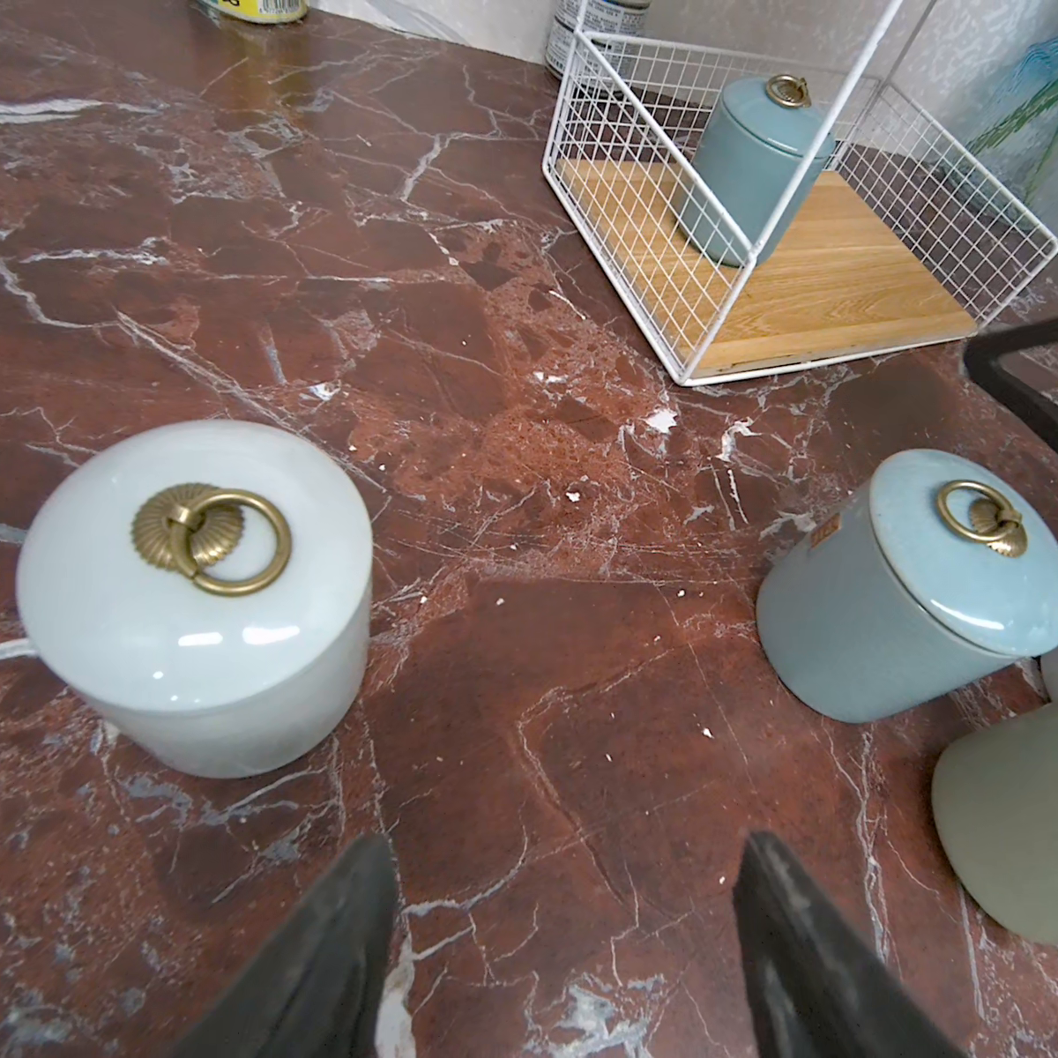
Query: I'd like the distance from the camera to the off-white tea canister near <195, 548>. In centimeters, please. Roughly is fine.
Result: 13
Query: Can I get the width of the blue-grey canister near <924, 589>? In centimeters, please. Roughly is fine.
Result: 8
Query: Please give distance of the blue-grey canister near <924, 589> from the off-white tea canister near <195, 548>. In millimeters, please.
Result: 212
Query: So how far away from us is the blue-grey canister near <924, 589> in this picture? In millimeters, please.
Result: 197
